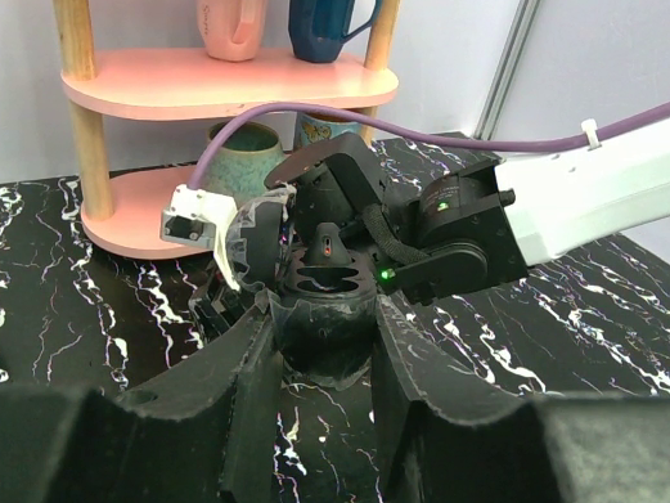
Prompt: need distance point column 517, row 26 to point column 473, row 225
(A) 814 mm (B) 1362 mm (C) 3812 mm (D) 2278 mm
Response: A

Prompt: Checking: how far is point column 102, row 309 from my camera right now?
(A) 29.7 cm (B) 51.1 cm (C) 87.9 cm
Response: B

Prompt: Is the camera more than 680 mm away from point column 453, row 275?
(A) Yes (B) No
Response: B

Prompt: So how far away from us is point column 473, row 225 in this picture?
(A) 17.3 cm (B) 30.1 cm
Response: B

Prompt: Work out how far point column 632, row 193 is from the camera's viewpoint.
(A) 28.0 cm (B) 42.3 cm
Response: A

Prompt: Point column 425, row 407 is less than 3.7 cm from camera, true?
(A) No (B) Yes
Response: A

